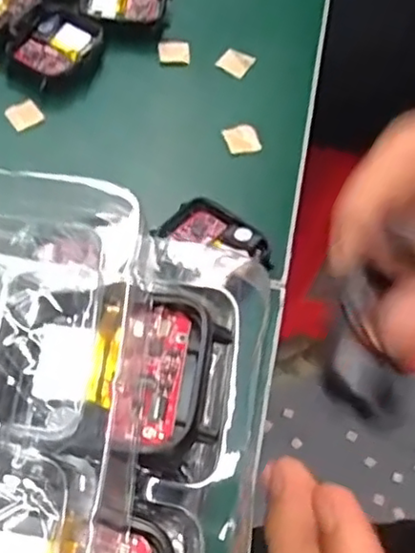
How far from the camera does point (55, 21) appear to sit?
334 millimetres

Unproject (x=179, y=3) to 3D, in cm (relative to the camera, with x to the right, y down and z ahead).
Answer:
(-1.9, -13.6, 36.6)

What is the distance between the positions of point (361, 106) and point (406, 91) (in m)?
0.042

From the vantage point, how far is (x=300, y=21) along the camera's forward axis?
0.376 metres

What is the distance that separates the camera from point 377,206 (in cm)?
20.8

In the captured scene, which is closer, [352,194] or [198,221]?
[352,194]

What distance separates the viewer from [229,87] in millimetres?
346

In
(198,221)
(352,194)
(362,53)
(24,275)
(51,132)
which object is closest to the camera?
(24,275)

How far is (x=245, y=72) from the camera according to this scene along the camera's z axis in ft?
1.147

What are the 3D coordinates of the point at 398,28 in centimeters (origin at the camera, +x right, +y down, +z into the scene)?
(15.8, -20.5, 65.5)

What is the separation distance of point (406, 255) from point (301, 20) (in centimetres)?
20.8

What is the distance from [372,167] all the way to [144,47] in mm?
178

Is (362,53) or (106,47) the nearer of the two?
(106,47)

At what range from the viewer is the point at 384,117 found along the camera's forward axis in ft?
2.365

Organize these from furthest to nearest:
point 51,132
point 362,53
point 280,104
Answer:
point 362,53 > point 280,104 > point 51,132

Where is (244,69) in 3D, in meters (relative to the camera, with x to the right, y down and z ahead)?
(0.014, -0.098, 0.350)

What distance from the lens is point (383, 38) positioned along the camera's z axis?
0.664m

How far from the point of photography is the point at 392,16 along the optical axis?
2.129 feet

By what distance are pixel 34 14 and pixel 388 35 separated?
41.2cm

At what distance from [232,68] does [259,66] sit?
1.6 cm

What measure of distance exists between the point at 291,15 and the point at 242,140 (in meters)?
0.096

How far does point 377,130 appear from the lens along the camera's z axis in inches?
28.83

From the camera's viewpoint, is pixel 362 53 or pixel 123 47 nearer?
pixel 123 47
